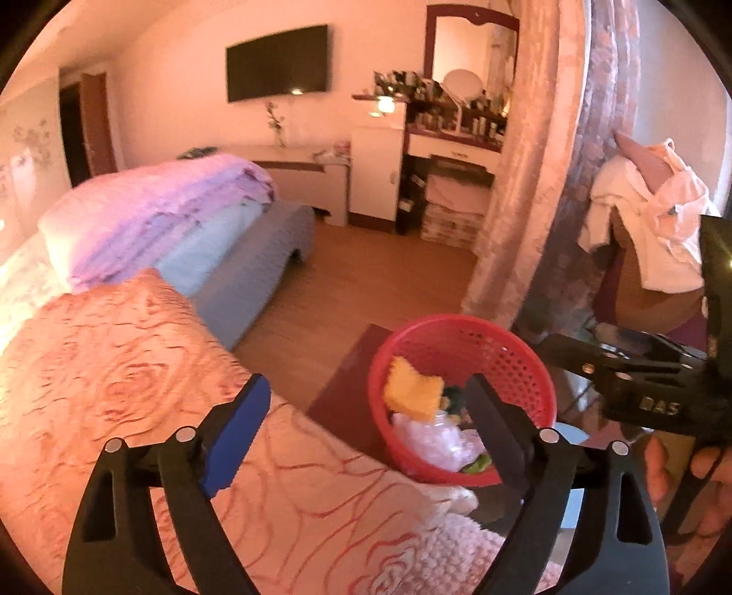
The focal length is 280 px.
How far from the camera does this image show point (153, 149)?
7.388ft

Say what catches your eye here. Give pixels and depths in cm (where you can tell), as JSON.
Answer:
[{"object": "dresser", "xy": [448, 137], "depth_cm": 114.0}, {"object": "white garment", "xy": [649, 220]}, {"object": "orange rose-patterned cover", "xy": [115, 366]}]

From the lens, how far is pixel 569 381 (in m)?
0.87

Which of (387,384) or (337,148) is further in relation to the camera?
(337,148)

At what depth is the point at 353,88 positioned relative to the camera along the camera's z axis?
143.1 centimetres

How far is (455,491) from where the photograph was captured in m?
0.17

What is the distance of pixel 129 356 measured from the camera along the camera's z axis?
0.20 metres

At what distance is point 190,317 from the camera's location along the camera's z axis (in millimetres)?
258

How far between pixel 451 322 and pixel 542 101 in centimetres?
60.2

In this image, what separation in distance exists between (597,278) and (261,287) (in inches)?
45.44

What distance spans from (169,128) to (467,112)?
2.89 meters

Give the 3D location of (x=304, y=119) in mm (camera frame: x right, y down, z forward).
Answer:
(-435, -1324, 1668)

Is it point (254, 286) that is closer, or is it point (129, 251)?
point (129, 251)

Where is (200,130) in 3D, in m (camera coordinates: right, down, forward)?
(-1.560, -1.648, 1.947)

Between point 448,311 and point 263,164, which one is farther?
point 263,164

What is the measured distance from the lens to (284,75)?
4.644 ft

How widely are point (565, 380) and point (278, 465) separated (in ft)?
3.68

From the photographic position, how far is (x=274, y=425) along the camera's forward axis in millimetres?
178
